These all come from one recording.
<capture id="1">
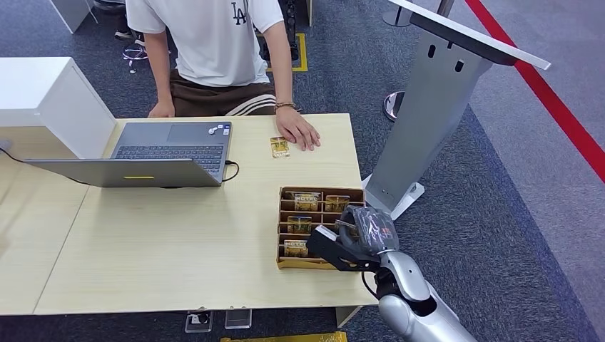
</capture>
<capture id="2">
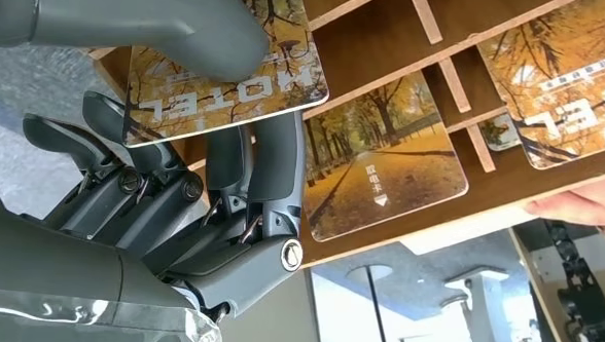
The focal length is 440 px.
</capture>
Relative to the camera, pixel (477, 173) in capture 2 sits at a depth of sixteen centimetres.
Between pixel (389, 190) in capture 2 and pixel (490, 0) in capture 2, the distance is six centimetres.
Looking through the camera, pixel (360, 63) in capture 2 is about fifteen centimetres away.
